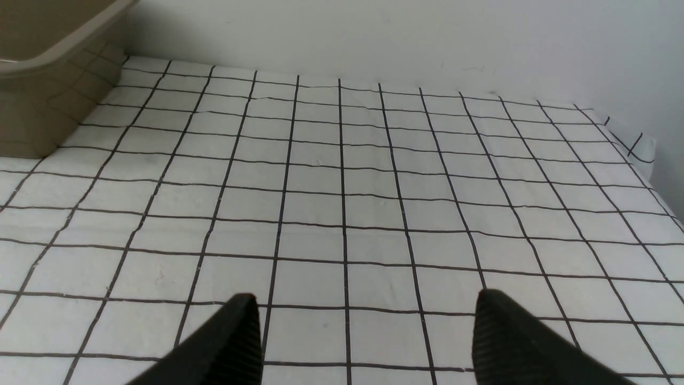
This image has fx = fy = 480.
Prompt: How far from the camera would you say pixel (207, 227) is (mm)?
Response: 348 millimeters

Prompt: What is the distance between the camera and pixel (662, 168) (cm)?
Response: 64.1 centimeters

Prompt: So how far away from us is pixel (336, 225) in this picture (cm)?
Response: 36.5 centimeters

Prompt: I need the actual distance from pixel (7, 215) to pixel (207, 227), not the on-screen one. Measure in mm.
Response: 135 millimeters

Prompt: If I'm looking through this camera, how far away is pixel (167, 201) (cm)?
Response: 36.6 centimeters

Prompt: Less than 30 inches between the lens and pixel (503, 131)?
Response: yes

